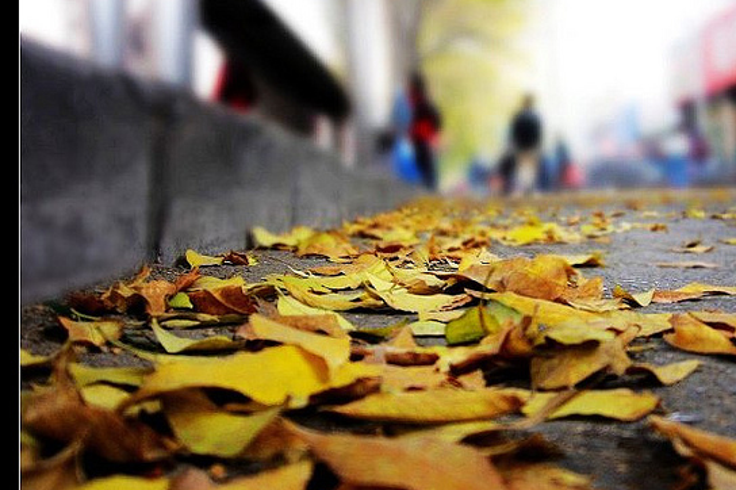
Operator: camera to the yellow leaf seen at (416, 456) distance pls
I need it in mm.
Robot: 345 millimetres
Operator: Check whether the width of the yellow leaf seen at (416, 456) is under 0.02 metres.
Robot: No
